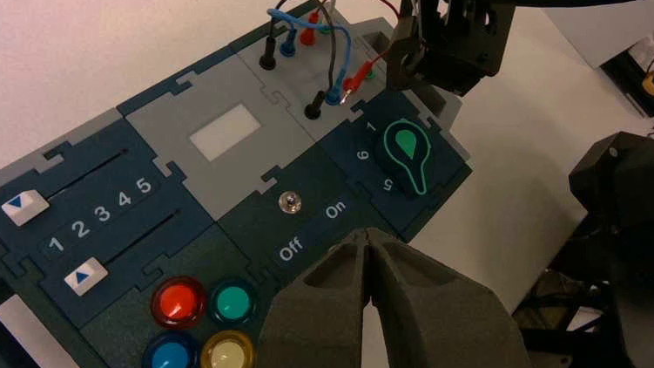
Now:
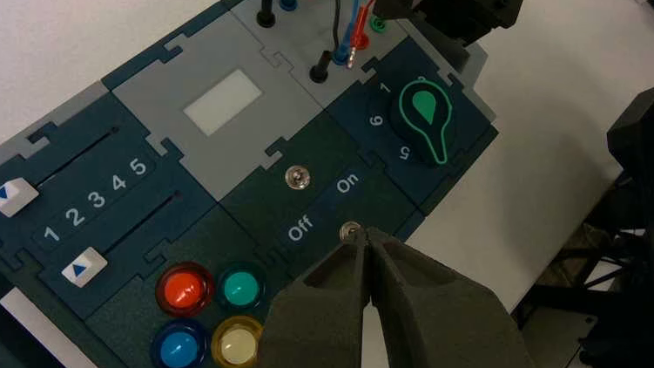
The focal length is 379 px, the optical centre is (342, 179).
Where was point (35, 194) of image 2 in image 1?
[45, 205]
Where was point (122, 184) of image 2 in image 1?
[127, 200]
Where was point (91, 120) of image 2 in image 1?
[103, 142]
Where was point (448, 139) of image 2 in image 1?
[427, 173]
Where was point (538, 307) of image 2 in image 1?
hidden
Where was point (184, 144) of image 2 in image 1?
[187, 167]
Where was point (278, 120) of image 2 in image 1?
[274, 150]
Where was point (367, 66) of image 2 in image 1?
[356, 107]
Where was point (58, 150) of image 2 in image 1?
[71, 167]
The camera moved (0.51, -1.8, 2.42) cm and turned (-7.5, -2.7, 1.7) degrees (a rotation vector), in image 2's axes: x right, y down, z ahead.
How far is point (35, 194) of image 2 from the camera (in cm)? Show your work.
In image 1: (45, 205)
Lens distortion: small
With the camera's turn undone = (45, 205) rotated by (7.5, 2.7, -1.7) degrees = (73, 164)
Parallax in x = 73 - 35 = 38 px
Pixels from centre = 73 - 342 = -269 px
Depth = (focal length × move right - pixels from centre × move ahead) / parallax = (379 × 0.51 - (-269) × 2.42) / 38 = (193.29 - (-650.98)) / 38 = 844.27 / 38 = 22.2 cm
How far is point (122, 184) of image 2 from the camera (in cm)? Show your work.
In image 1: (127, 200)
Lens distortion: small
With the camera's turn undone = (127, 200) rotated by (7.5, 2.7, -1.7) degrees = (150, 156)
Parallax in x = 150 - 122 = 28 px
Pixels from centre = 150 - 342 = -192 px
Depth = (focal length × move right - pixels from centre × move ahead) / parallax = (379 × 0.51 - (-192) × 2.42) / 28 = (193.29 - (-464.64)) / 28 = 657.93 / 28 = 23.5 cm
